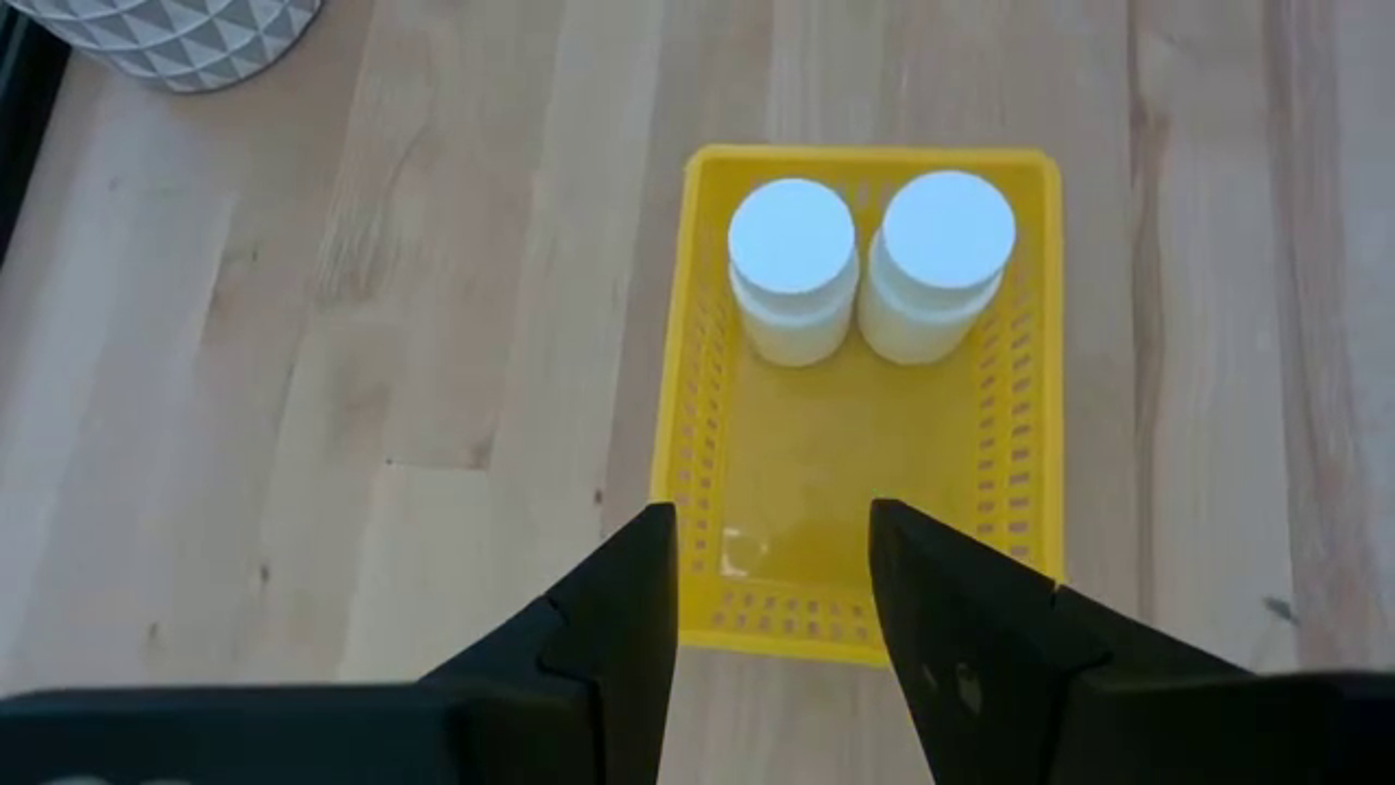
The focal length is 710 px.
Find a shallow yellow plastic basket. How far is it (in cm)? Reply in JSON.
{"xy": [792, 443], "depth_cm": 25.9}
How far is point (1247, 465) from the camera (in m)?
0.24
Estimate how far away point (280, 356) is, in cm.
29.6
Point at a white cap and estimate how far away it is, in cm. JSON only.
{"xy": [947, 225], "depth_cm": 19.3}
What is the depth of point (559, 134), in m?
0.30
